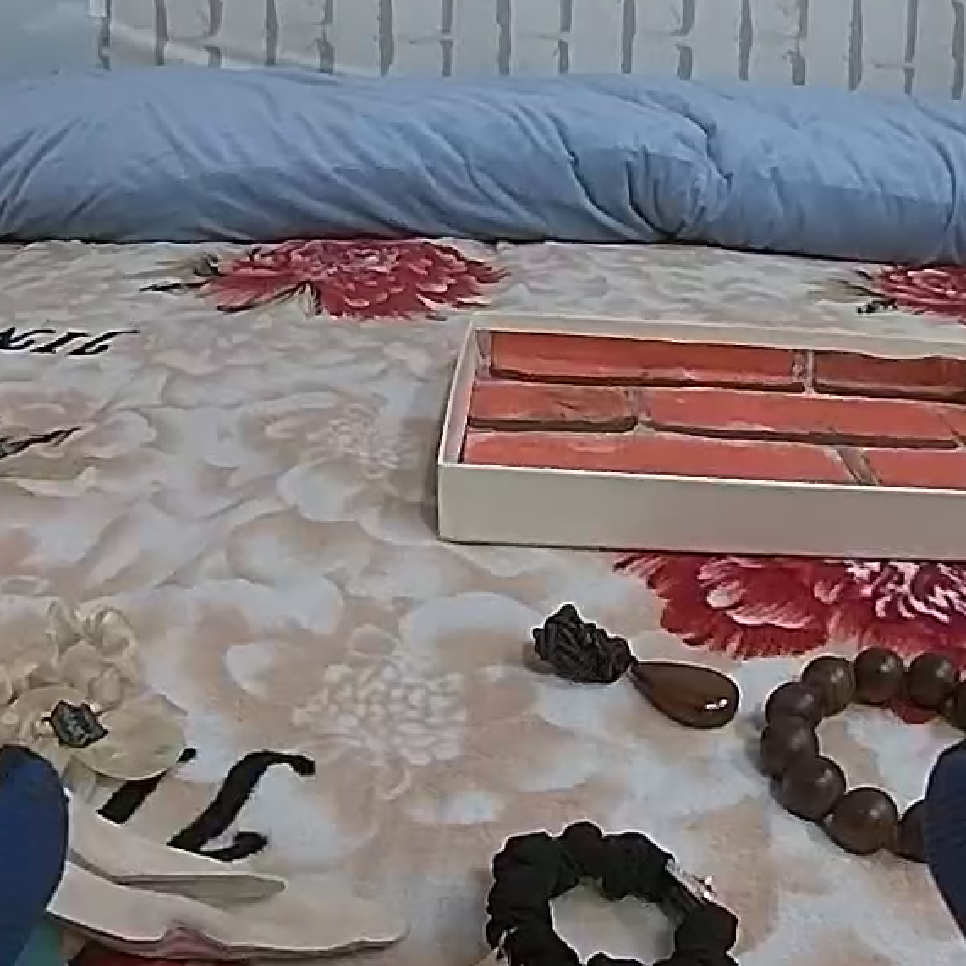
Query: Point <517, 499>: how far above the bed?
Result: Measured up from the bed, point <517, 499> is at 2 cm.
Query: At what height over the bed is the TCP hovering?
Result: The tool tip's height over the bed is 12 cm.
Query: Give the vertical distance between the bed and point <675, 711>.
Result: Relative to the bed, the height of point <675, 711> is 0 cm.
